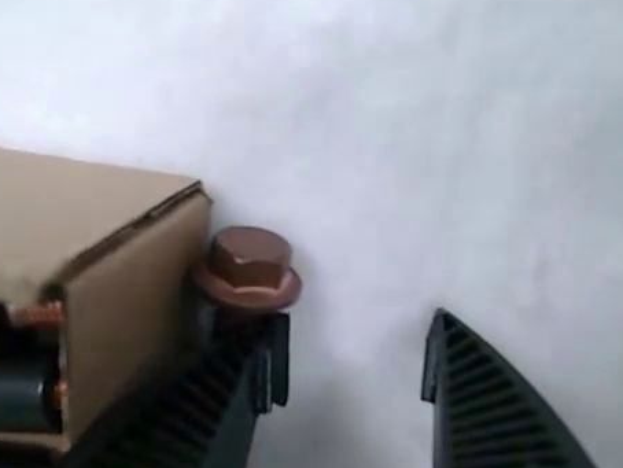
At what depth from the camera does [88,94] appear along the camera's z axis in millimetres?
129

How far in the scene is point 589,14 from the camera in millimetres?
111

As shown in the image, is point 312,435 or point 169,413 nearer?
point 169,413

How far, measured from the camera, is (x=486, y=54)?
0.379 ft

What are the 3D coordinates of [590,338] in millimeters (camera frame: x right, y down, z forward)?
(57, 21, 127)

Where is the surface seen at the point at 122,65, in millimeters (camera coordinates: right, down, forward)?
(-38, -34, 126)

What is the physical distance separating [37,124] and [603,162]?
115 mm

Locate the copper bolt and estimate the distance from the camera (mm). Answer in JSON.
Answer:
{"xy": [249, 268], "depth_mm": 114}

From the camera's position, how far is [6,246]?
86 mm

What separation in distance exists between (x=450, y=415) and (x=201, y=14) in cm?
8.7

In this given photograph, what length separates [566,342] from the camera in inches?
5.03

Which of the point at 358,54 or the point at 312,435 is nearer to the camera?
the point at 358,54

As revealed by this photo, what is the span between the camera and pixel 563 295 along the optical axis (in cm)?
12.5

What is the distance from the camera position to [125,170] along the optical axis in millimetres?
130

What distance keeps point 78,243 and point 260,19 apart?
57 mm

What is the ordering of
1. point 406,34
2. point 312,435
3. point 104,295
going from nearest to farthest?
point 104,295, point 406,34, point 312,435

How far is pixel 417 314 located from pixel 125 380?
0.060 metres

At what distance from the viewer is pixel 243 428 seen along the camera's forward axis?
112 mm
